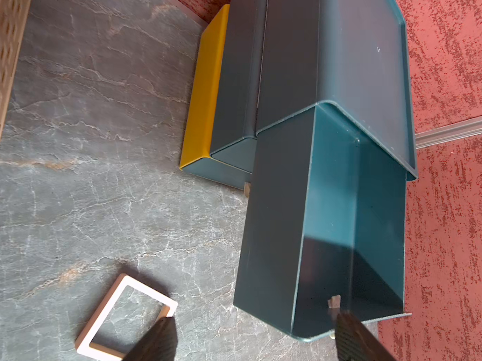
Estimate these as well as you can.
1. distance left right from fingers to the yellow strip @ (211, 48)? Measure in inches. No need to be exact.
left: 2in
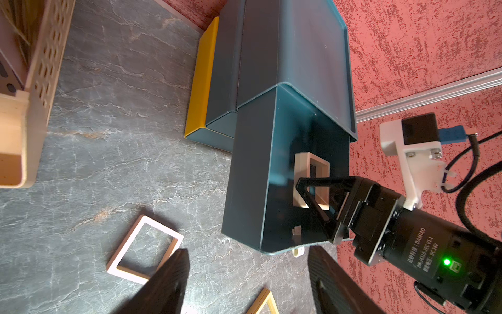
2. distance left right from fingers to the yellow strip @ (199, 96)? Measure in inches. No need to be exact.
left: 3in
